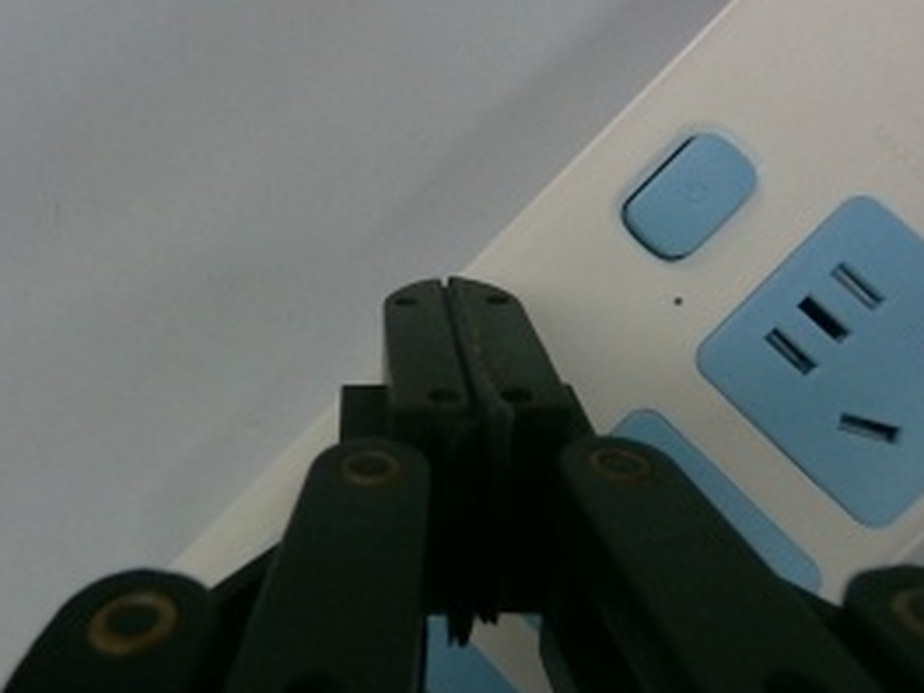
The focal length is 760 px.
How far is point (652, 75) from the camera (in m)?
0.142
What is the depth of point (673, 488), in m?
0.067
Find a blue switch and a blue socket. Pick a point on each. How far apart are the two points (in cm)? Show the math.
Blue switch: pixel (691, 194), depth ≈ 10.8 cm
Blue socket: pixel (873, 355), depth ≈ 10.4 cm
Offset across the image ≈ 3.3 cm
Depth offset = 10.8 - 10.4 = 0.4 cm
Distance = sqrt(offset across the image^2 + depth offset^2) = sqrt(3.3^2 + 0.4^2) = 3.3 cm
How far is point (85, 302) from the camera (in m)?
0.153
